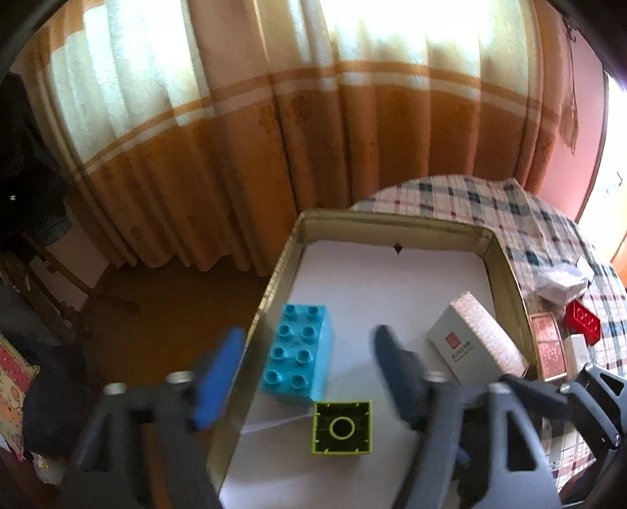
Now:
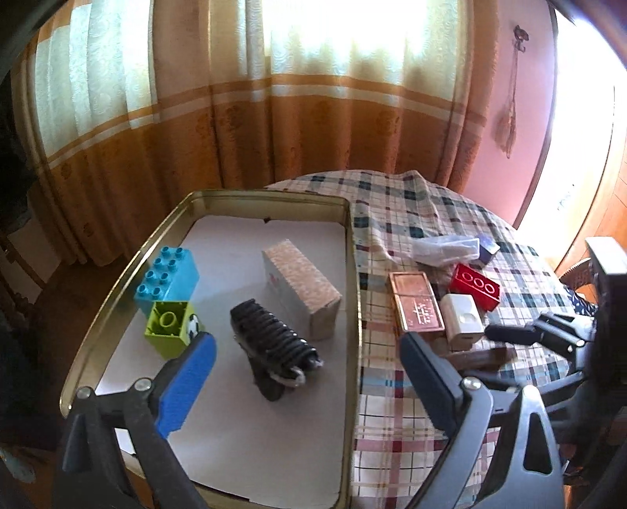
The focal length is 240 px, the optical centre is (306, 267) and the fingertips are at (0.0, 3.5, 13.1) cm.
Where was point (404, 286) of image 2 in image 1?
[540, 331]
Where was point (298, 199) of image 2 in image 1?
[440, 227]
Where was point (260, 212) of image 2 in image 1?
[388, 239]
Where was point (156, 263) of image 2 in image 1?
[283, 333]
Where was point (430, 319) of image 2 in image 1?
[560, 365]
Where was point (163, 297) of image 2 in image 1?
[311, 389]
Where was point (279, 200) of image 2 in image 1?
[417, 227]
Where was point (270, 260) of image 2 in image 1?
[464, 321]
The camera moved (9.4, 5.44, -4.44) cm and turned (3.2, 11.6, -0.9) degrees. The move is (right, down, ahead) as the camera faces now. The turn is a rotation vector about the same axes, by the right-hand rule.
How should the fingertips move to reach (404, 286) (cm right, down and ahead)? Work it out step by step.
In image 1: (540, 331)
Lens distortion: too large to triangulate
Depth: about 22.1 cm
Right of the camera: about 9.6 cm
Down from the camera: about 1.8 cm
From the fingertips = (right, down, depth) - fingertips = (9.6, 1.8, 22.1) - (0.0, 3.5, 13.1) = (9.6, -1.7, 9.0) cm
Between the fingers? no
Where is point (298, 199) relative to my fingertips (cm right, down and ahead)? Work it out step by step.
In image 1: (440, 227)
Lens distortion: too large to triangulate
Depth: about 27.4 cm
Right of the camera: about -1.0 cm
Down from the camera: about -8.0 cm
From the fingertips = (right, down, depth) - fingertips = (-1.0, -8.0, 27.4) - (0.0, 3.5, 13.1) = (-1.0, -11.5, 14.3) cm
Between the fingers? no
